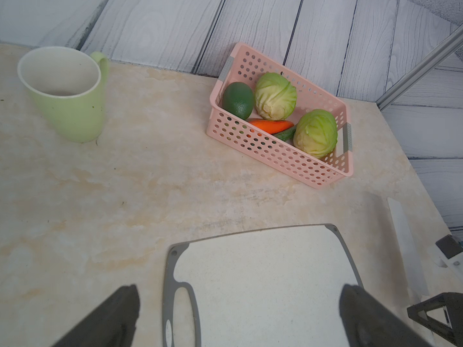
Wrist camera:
**Question:** Someone behind the camera is looking at the green mug. Which way should they turn their head to see the carrot, right or left?
**Answer:** right

**Question:** To shift a digital zoom from framing the green mug to framing the carrot, which horizontal direction must the view pan in the image, left or right?
**Answer:** right

**Question:** Moving the green mug and the carrot only sideways so that one eclipses the other as seen from the camera, which gets eclipsed, the carrot or the green mug?
**Answer:** the carrot

